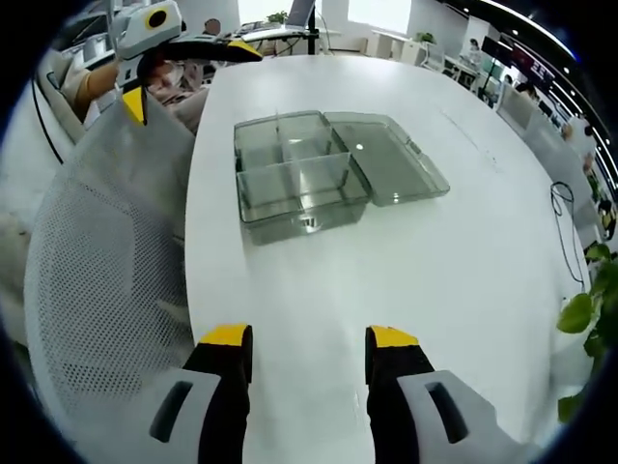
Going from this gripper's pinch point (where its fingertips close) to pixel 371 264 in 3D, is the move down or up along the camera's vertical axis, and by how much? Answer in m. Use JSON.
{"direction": "up", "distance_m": 0.035}

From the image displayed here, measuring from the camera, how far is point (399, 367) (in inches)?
2.38

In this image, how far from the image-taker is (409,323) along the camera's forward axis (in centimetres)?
16.1

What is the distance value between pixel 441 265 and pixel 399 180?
0.344ft

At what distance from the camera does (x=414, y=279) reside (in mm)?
181

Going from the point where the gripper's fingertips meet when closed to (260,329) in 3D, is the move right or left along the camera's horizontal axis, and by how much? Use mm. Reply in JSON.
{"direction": "left", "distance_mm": 47}

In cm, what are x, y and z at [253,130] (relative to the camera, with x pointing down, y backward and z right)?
(-13.8, -23.4, -7.4)

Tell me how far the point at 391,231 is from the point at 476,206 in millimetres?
170

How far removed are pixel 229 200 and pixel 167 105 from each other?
94.3cm

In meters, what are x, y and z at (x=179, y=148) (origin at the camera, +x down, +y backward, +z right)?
(-0.147, -0.267, -0.218)

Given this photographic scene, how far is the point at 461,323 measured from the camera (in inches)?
6.16

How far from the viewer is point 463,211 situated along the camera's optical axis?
0.223 meters

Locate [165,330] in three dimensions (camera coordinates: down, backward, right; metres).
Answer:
(0.089, -0.143, -0.137)

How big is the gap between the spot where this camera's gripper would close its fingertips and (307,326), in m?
0.040

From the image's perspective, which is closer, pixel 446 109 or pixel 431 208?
pixel 431 208

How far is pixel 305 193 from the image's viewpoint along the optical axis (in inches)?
8.88

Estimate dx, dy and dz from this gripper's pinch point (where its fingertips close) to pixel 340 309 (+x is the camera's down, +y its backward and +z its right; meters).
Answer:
(0.002, -0.043, 0.022)

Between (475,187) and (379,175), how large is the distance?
20.5 centimetres

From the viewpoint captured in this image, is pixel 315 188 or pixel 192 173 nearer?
pixel 315 188

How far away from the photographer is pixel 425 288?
17.6 centimetres

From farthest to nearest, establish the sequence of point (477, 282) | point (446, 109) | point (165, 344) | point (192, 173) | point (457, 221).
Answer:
point (446, 109), point (192, 173), point (457, 221), point (477, 282), point (165, 344)

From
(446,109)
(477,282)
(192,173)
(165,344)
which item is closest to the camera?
(165,344)

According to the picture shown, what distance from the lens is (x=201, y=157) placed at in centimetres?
26.2

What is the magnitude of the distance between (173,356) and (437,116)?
629 millimetres

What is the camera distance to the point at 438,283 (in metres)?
0.178

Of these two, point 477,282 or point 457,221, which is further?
point 457,221

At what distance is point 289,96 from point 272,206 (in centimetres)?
29.4
